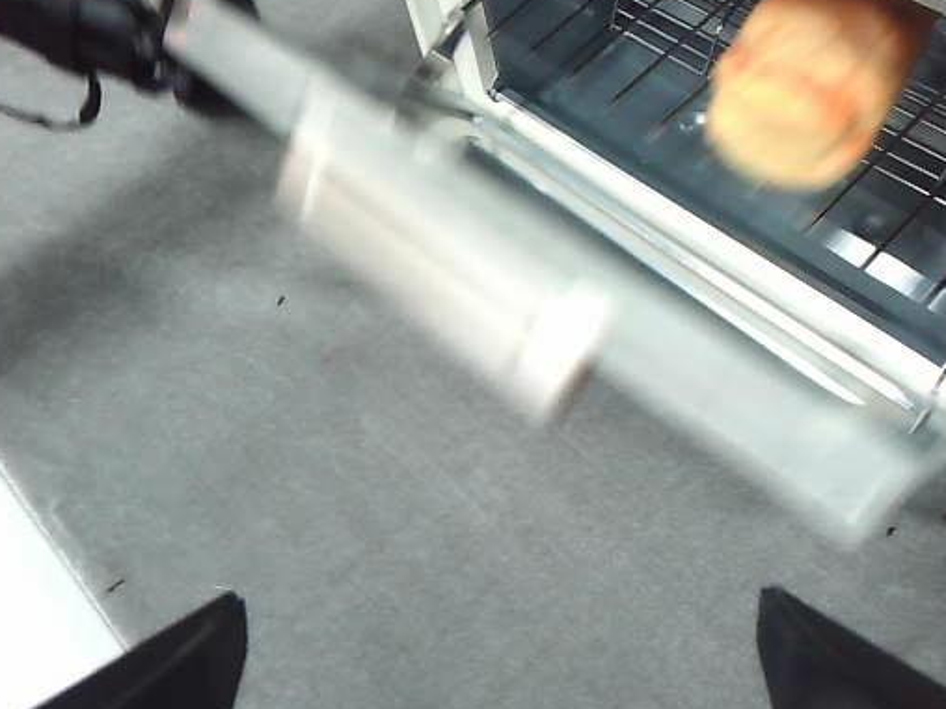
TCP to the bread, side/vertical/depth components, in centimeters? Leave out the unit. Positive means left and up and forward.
(-10.0, 7.7, 18.8)
